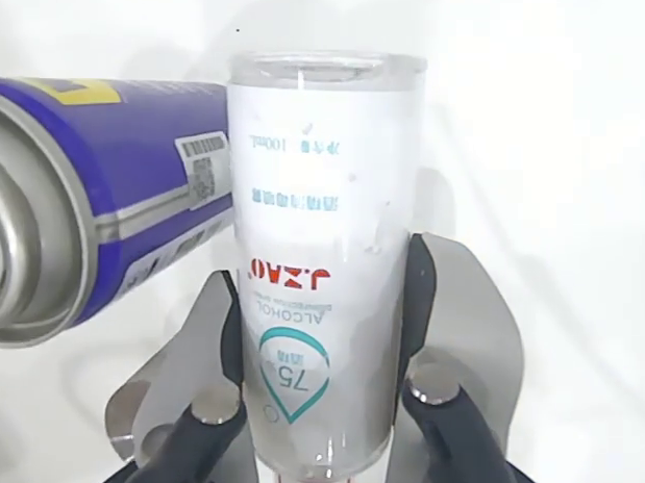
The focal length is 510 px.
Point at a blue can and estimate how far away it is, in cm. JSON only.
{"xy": [32, 204], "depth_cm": 7.3}
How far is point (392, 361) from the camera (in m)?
0.108
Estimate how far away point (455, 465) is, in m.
0.073
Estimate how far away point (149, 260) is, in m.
0.098
